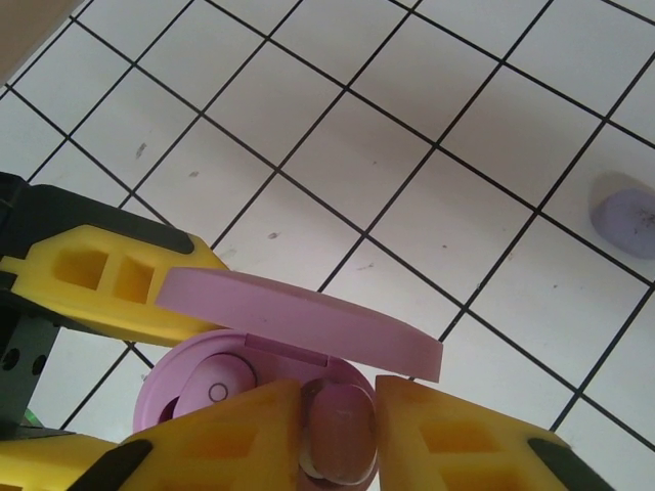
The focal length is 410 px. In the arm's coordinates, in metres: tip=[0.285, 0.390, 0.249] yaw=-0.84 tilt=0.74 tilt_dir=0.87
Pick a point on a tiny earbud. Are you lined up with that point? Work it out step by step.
Tiny earbud: pixel (221, 375)
Spot straight below the gripper: (336, 398)
Gap right in the picture ~ -0.024 m
Gap up in the picture ~ 0.005 m
Picture right, in the arm's axes = (cos(yaw), sin(yaw)) = (cos(-0.84), sin(-0.84)) = (0.667, -0.745)
Picture up, in the arm's axes = (-sin(yaw), cos(yaw)) = (0.745, 0.667)
Move = gap right * picture right + gap up * picture up = -0.024 * (0.667, -0.745) + 0.005 * (0.745, 0.667) = (-0.012, 0.021) m
Goal = tip + move = (0.285, 0.390) + (-0.012, 0.021) = (0.273, 0.411) m
Length of the move = sqrt((-0.012)**2 + 0.021**2) = 0.024 m
Lined up (within 0.02 m)? 0.024 >= 0.02, so no
